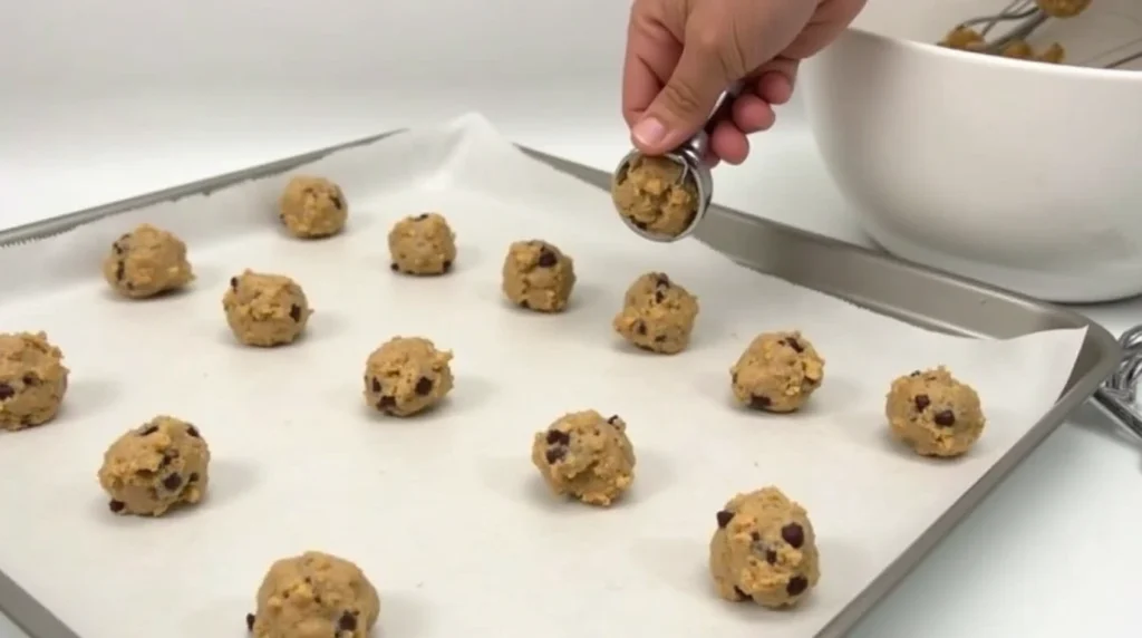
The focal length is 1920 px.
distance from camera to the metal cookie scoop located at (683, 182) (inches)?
31.7 in.
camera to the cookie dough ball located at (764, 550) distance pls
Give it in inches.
25.8 in.
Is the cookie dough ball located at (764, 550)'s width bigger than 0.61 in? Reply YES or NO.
YES.
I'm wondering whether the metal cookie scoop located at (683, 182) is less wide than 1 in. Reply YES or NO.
NO.
